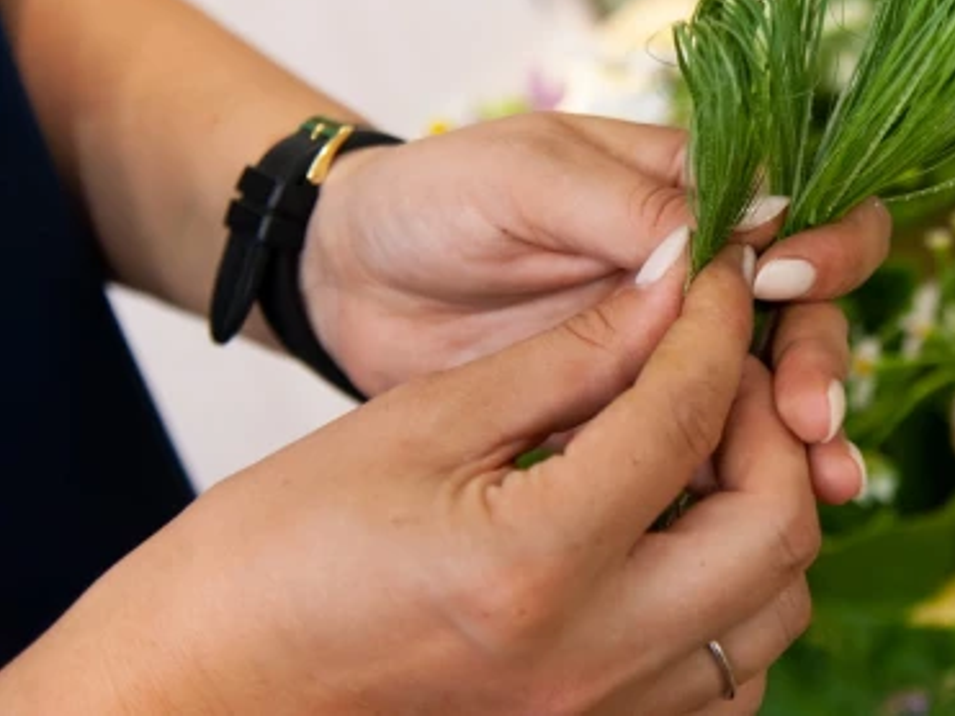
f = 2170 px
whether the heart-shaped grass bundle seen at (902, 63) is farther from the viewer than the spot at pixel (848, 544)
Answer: no
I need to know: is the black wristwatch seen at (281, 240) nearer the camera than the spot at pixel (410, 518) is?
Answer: no
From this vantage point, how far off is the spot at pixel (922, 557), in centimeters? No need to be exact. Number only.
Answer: 52
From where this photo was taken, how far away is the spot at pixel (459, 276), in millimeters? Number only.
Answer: 466
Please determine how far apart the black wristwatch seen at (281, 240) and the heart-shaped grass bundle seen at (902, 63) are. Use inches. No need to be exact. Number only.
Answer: 6
